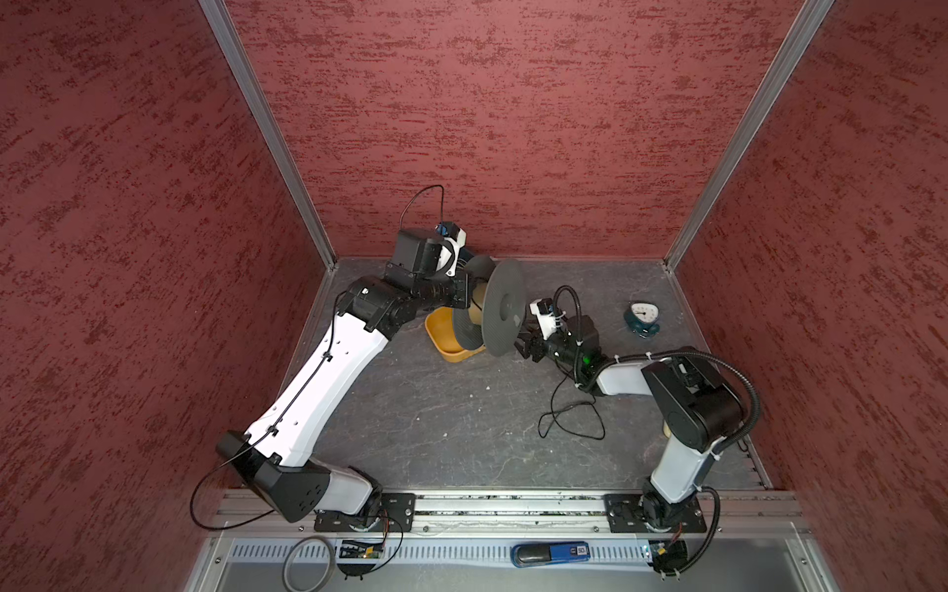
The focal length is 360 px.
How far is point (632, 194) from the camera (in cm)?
106.3
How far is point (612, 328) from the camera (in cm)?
106.0
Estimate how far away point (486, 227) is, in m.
1.162
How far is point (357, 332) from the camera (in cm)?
45.0
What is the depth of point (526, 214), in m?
1.130
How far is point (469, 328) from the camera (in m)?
0.719
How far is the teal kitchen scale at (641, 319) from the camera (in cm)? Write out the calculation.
Edge pixels: (641, 301), (641, 337)
Real size ≈ 10.9 cm
Size in the image = 337 - 301 = 36 px
Depth = focal length * real size / size in the image = 360 * 10.9 / 36 = 109.0 cm
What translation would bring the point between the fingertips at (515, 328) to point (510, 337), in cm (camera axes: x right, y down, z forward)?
-1.5, 2.1, -3.0
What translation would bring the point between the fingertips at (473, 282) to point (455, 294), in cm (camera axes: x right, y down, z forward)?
-2.7, 2.4, -9.5
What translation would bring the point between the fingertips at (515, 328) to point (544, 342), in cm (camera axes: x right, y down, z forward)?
6.2, 2.5, -8.2
